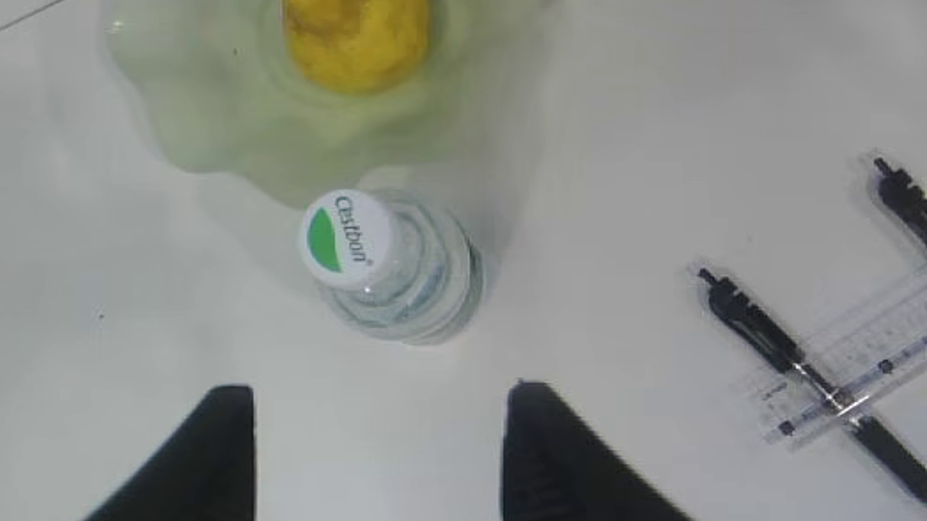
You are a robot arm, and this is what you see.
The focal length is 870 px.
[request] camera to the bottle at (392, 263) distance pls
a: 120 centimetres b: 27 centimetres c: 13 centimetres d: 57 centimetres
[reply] b
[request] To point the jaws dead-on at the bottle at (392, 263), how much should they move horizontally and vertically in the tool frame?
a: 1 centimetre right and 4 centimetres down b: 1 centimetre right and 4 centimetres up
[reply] a
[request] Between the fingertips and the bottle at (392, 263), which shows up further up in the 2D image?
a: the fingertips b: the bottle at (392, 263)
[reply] b
